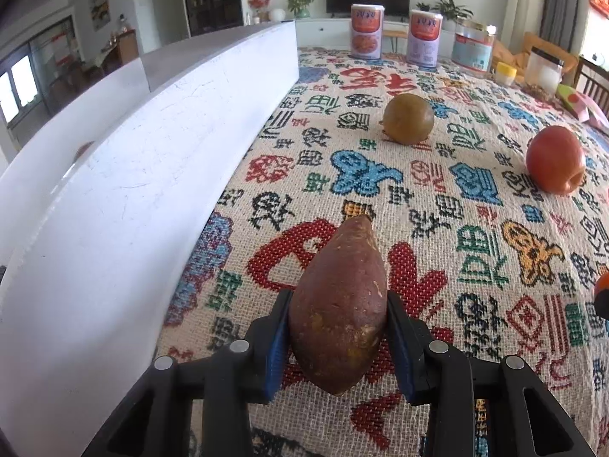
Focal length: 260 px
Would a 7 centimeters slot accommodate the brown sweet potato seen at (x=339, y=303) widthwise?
yes

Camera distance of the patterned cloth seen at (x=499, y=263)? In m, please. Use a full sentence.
In camera coordinates, the patterned cloth seen at (x=499, y=263) has a depth of 0.15 meters.

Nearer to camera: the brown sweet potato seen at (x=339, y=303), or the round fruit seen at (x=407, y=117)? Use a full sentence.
In this photo, of the brown sweet potato seen at (x=339, y=303) and the round fruit seen at (x=407, y=117), the one closer to the camera is the brown sweet potato.

